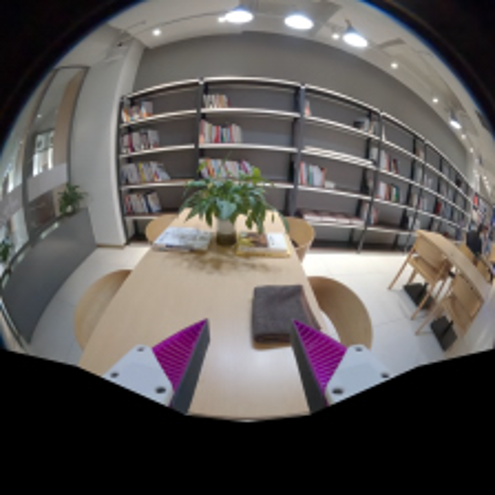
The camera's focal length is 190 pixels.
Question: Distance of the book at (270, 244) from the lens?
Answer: The camera is separated from the book at (270, 244) by 84.2 cm.

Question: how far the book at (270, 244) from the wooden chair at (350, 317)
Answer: Measured point to point, the book at (270, 244) and the wooden chair at (350, 317) are 45.3 cm apart.

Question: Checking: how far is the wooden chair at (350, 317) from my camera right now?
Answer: The z-distance from the camera to the wooden chair at (350, 317) is 60.7 cm.

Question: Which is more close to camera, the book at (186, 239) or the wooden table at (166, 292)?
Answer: Of the two, the book at (186, 239) and the wooden table at (166, 292), the one nearest the camera is the wooden table.

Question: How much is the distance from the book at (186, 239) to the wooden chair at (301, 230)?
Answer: The Euclidean distance from the book at (186, 239) to the wooden chair at (301, 230) measures 78.1 cm.

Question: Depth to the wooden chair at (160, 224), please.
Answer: The depth at the wooden chair at (160, 224) is 118.2 cm.

